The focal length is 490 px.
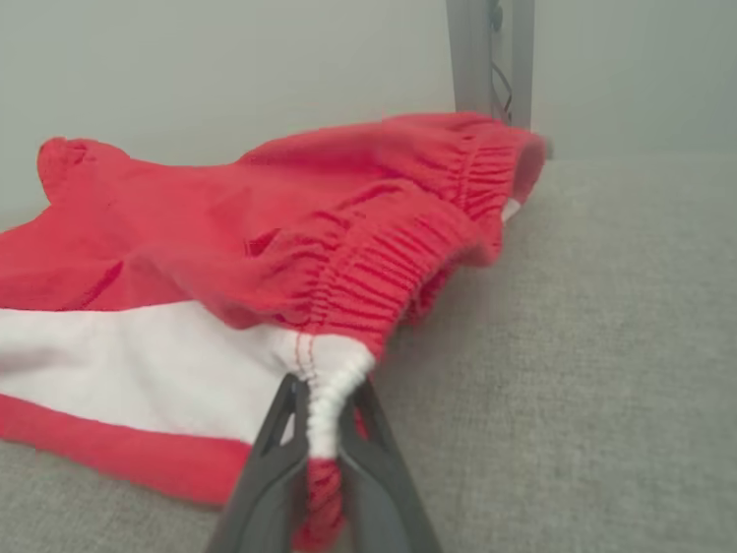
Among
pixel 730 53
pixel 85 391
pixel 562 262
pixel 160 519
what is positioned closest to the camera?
pixel 160 519

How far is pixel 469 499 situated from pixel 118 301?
12.6cm

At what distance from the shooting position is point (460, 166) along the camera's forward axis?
147 millimetres

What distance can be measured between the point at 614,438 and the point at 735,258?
2.96 inches

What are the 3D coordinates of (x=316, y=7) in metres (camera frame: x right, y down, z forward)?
(-0.050, -0.245, 0.473)

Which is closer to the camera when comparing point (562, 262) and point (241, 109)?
point (562, 262)

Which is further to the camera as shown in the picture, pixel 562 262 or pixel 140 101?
pixel 140 101

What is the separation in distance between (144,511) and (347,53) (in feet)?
1.533

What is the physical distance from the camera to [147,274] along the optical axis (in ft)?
0.483

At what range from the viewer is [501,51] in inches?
18.50

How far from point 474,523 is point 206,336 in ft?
0.270

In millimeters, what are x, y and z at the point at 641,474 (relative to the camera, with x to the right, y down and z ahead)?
(58, 42, 104)

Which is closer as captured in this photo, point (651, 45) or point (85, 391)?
point (85, 391)

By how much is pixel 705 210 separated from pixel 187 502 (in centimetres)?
18.2

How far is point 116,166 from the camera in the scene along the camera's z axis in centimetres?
22.3

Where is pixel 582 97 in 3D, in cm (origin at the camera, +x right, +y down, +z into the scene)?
(18.8, -15.7, 47.4)

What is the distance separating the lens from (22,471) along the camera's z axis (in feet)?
0.434

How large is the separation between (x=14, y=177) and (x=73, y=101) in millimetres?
233

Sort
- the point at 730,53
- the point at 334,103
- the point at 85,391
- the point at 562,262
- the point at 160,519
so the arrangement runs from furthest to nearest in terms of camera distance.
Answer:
the point at 334,103, the point at 730,53, the point at 562,262, the point at 85,391, the point at 160,519

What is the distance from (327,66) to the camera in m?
0.506

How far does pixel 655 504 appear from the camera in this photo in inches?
3.88

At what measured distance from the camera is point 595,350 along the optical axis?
13.2 centimetres

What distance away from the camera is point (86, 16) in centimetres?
52.9
